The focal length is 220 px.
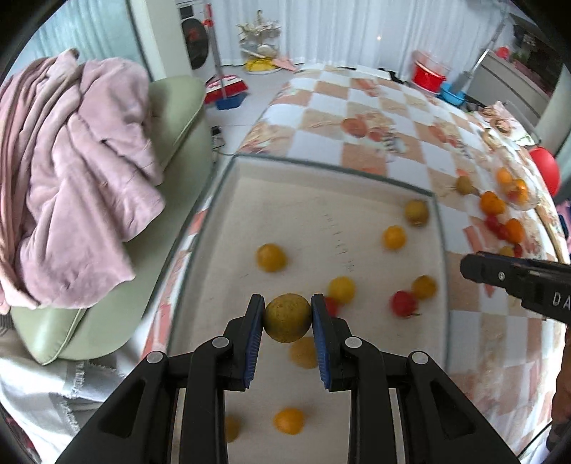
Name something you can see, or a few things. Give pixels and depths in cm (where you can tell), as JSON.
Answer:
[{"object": "washing machine", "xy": [193, 46]}, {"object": "green chair", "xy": [171, 118], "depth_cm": 49.4}, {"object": "yellow-green fruit", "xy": [287, 318], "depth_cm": 10.8}, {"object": "white tray", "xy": [303, 168], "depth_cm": 19.8}, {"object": "pink blanket", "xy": [71, 171]}]

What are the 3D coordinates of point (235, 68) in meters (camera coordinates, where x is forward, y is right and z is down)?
(1.694, -0.535, -1.804)

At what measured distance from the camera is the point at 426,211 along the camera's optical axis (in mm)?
192

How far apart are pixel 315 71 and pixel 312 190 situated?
0.36 m

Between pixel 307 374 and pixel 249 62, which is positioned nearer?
pixel 307 374

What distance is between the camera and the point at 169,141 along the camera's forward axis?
0.50 metres

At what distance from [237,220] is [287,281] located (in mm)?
75

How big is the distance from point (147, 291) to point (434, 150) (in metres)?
0.81

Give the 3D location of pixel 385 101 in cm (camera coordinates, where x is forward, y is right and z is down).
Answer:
(33.6, 19.2, -28.1)

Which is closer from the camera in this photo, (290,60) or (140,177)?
(140,177)

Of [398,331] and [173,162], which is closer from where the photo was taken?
[398,331]

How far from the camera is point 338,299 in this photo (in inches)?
6.31

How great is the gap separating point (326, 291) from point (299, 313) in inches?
2.78

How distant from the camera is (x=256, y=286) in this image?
17.7 centimetres

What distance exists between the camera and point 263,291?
175mm

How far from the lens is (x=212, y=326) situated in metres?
0.16

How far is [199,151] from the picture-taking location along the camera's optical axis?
0.68 metres

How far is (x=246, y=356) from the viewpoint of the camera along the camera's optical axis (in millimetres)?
75
